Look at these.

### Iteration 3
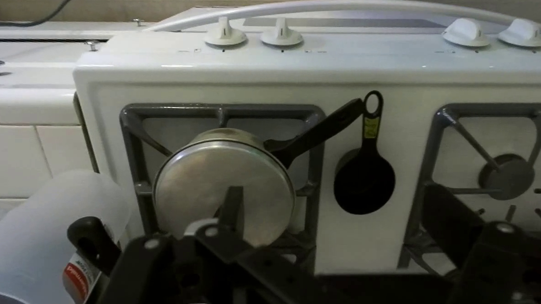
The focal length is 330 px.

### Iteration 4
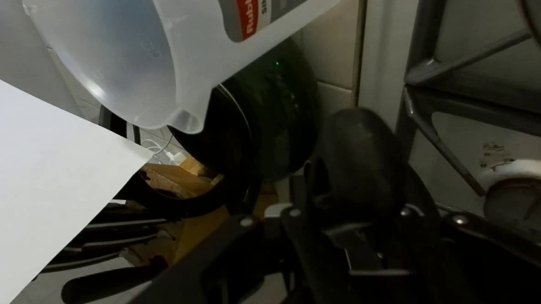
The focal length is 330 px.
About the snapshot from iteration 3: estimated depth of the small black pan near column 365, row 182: 424 mm
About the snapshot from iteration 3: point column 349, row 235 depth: 507 mm
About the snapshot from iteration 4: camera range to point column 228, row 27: 163 mm
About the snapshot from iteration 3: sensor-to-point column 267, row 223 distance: 379 mm
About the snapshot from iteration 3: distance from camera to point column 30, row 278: 306 mm
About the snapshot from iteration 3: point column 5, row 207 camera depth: 457 mm
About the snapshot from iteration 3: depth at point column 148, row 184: 464 mm
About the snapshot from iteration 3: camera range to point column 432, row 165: 454 mm
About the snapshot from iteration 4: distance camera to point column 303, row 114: 358 mm
